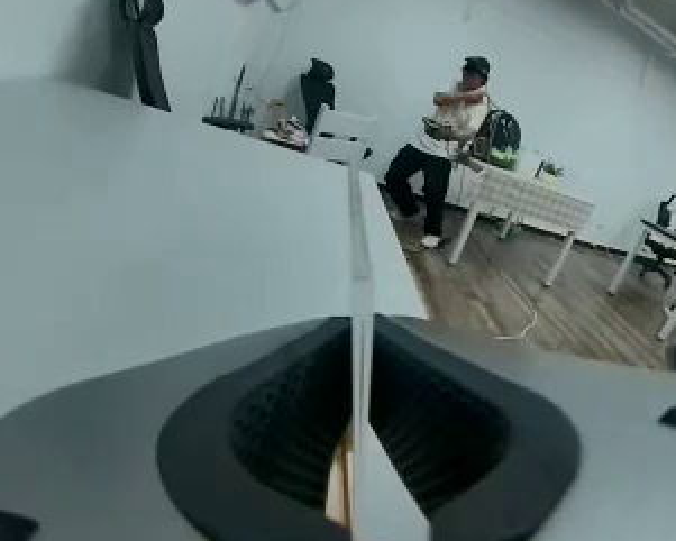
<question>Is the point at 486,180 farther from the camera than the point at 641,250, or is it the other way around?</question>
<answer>The point at 641,250.</answer>
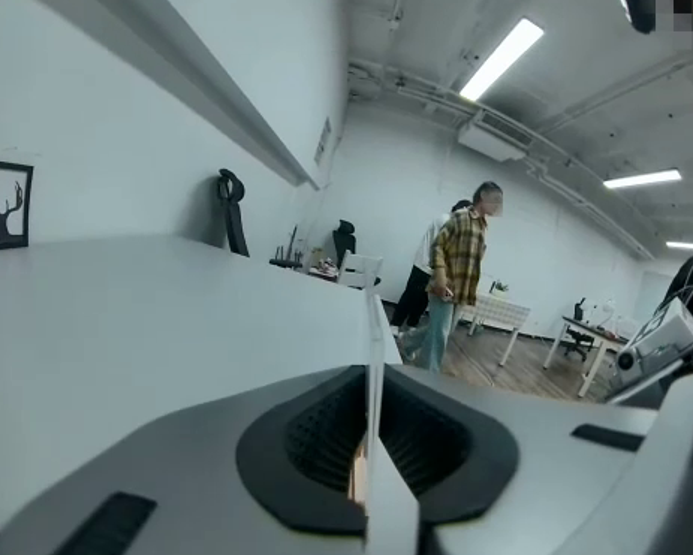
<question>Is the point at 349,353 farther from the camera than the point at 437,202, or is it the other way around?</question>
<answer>The point at 437,202.</answer>
